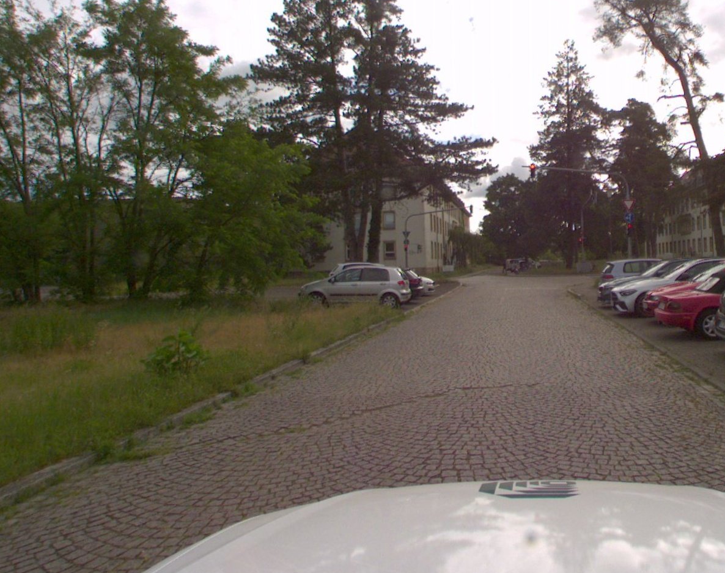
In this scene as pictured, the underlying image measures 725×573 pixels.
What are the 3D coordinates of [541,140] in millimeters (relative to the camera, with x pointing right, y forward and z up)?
(20088, 62937, 16098)

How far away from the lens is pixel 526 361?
8611mm

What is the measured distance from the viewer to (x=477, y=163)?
125 ft

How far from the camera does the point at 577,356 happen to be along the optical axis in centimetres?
885

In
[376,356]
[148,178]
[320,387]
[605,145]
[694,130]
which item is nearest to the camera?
[320,387]

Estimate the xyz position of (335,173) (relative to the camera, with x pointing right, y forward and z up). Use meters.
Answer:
(-1.26, 39.09, 7.07)

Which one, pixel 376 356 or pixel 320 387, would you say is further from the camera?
pixel 376 356

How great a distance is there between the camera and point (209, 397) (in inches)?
309

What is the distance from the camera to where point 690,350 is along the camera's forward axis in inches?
354

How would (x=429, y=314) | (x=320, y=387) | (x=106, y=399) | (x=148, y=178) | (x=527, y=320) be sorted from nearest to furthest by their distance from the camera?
(x=106, y=399)
(x=320, y=387)
(x=527, y=320)
(x=429, y=314)
(x=148, y=178)

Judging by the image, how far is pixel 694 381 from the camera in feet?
22.2

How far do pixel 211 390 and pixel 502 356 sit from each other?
4.11 metres

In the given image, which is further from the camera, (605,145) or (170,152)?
(605,145)

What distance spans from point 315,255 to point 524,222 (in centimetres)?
2601

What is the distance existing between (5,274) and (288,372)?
16.2m

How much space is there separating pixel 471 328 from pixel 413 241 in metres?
56.7

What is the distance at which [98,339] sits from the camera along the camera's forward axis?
1280cm

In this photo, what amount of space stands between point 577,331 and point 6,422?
31.3ft

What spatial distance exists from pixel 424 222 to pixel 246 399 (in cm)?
6247

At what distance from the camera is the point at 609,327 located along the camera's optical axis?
12.8 meters

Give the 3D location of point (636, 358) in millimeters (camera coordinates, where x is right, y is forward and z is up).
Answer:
(4238, 8541, -1124)

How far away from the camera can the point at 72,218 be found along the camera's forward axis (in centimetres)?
2210

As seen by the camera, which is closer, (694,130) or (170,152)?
(170,152)
